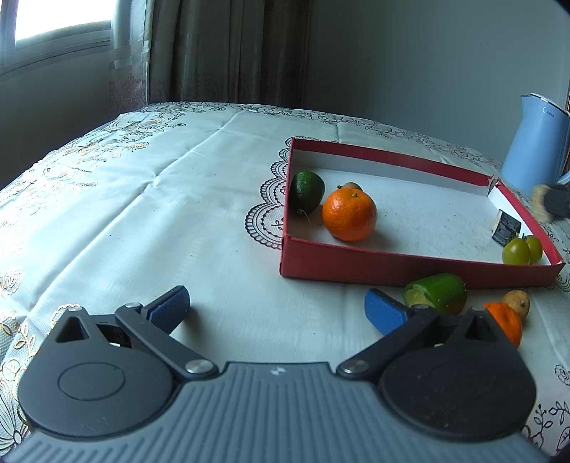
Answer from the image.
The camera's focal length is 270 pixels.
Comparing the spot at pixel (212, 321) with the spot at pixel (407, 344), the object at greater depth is the spot at pixel (212, 321).
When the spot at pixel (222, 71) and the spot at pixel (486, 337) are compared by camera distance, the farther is the spot at pixel (222, 71).
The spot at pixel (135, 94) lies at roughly 601 millimeters from the camera.
